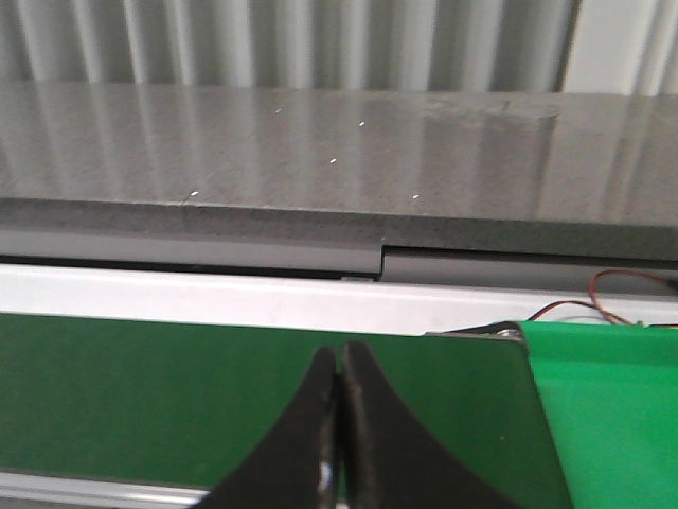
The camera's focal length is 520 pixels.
depth at pixel <221, 152>: 73 centimeters
camera distance difference pixel <654, 262> vs pixel <670, 380>: 11 centimeters
Distance (pixel <442, 301>, pixel <344, 291>): 11 centimeters
pixel <374, 82> observed depth: 100 centimeters
larger camera distance pixel <344, 291> or pixel <324, 336>: Pixel <344, 291>
straight-line distance pixel <654, 262> to pixel <670, 380>: 15 centimeters
pixel <324, 336> to pixel <221, 152> dist: 41 centimeters
